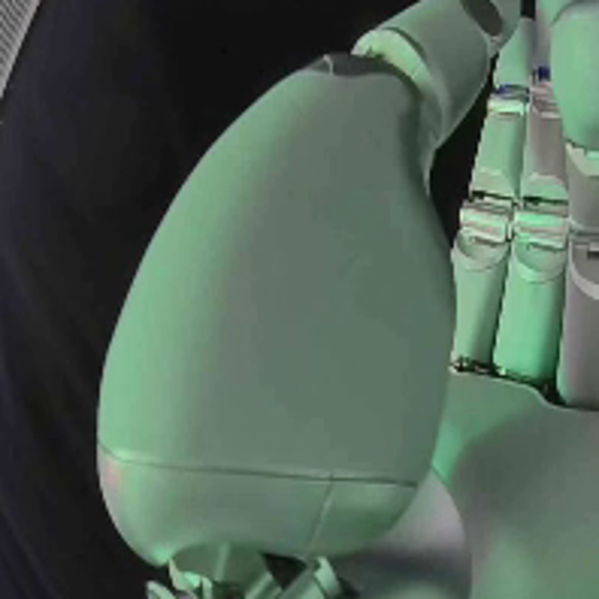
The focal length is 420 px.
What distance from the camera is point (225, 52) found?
741 mm

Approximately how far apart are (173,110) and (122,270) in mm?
290

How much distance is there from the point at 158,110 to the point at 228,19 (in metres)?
0.215

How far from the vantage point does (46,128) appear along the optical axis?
3.318 ft

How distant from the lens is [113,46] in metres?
0.899

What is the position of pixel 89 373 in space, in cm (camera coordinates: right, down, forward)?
(-48.1, 15.8, 93.4)

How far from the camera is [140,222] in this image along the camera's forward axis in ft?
2.785

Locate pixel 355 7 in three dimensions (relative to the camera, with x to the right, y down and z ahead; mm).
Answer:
(81, -385, 608)

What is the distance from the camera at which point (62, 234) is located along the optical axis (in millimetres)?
967

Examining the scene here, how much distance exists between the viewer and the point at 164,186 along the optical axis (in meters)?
0.815

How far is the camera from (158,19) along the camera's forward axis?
0.831m

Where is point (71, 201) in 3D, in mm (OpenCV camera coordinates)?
(-563, -151, 953)

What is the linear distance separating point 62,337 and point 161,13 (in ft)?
2.132

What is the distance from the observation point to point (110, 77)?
900mm

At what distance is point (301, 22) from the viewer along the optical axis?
25.94 inches
